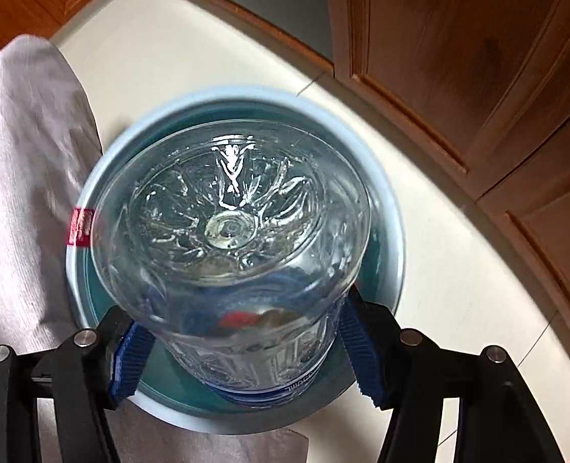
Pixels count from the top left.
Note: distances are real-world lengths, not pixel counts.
Operator: Estimate the distance that separates pixel (240, 302) and pixel (408, 302).
Robot: About 564 millimeters.
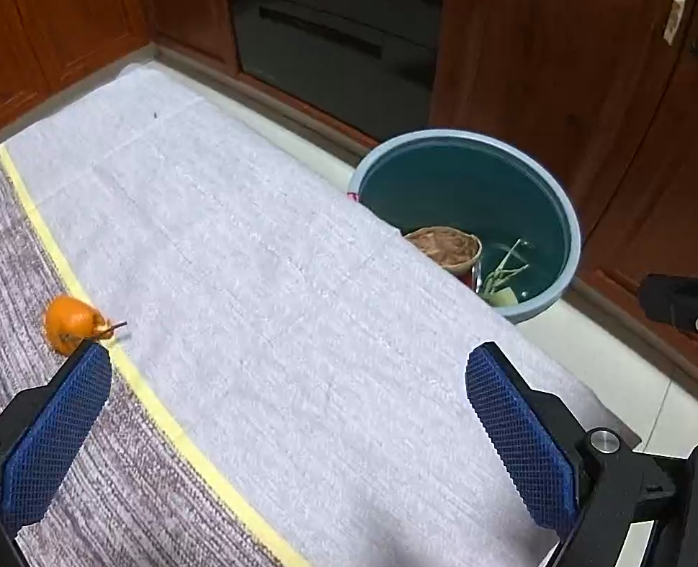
Operator: Estimate the distance that separates pixel (439, 92) and pixel (413, 138).
Robot: About 337 millimeters.
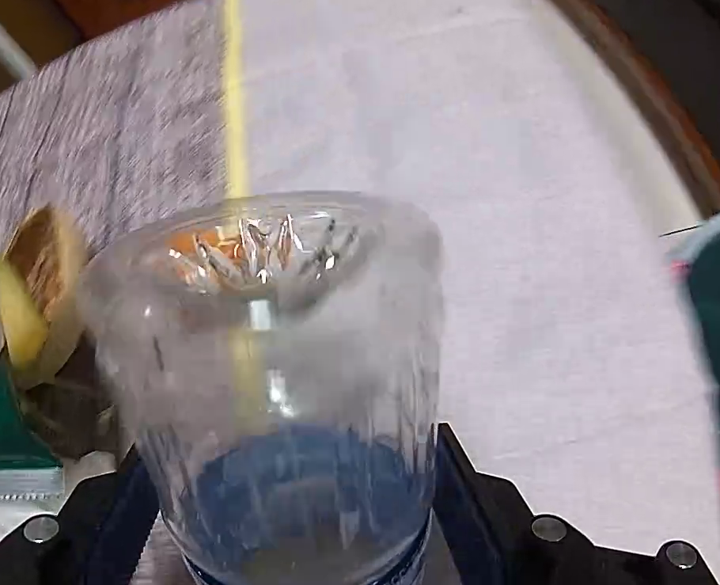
Operator: Estimate the distance that separates pixel (510, 23) and pixel (621, 24).
Robot: About 734 millimeters.
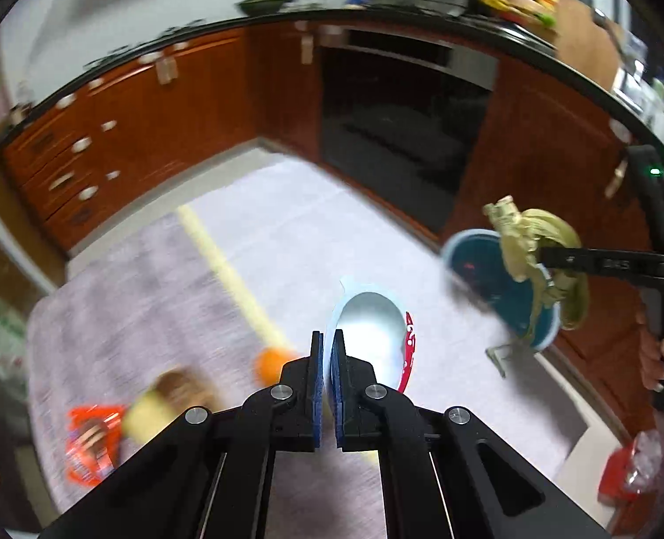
Operator: Estimate the distance that separates pixel (472, 321) and pixel (167, 218).
Robot: About 432 millimeters.
